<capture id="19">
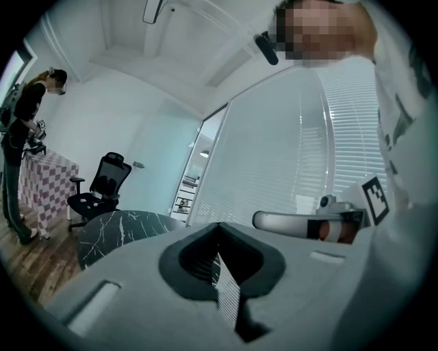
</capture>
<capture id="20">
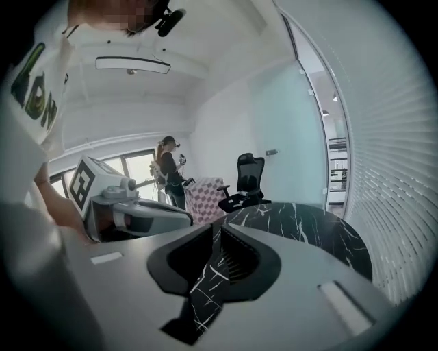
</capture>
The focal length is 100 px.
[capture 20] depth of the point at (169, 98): 272cm.
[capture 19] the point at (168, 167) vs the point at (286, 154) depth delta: 129cm.
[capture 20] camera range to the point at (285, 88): 116cm.
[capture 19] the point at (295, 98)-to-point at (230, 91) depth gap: 99cm.
